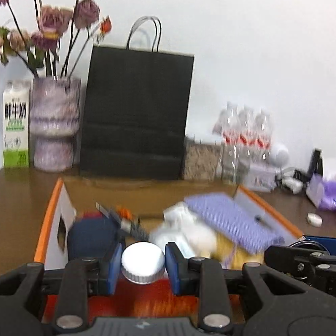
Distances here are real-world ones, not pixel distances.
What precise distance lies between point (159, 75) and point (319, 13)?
0.730 m

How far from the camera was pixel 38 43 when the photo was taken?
1.409ft

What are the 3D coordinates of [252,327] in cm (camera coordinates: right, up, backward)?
(2.3, -4.0, -5.2)

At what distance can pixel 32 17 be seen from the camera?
22.13 inches

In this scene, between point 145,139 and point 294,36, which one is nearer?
point 145,139

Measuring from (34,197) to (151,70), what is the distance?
0.397m

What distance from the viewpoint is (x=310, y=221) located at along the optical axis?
1.724ft

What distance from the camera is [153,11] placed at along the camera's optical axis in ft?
2.067

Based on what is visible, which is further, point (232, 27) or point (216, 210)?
point (232, 27)

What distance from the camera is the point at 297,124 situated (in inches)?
32.19

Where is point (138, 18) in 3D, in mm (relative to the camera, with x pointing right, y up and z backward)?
(-75, 432, -629)

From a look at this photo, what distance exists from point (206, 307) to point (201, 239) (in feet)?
0.856

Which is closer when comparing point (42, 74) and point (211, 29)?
point (42, 74)

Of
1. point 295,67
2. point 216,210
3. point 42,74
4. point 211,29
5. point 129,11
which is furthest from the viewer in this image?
point 295,67

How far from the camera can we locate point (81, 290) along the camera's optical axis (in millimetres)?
70

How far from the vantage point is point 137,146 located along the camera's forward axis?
2.053ft

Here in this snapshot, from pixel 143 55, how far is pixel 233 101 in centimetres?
32.6

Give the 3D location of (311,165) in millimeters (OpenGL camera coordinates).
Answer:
(564, 19, -872)

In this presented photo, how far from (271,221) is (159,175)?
0.341 m

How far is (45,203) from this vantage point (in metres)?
0.440

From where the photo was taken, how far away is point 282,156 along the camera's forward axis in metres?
0.767

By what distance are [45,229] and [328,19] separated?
112.1 centimetres

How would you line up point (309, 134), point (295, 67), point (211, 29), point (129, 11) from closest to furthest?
point (129, 11) < point (211, 29) < point (295, 67) < point (309, 134)
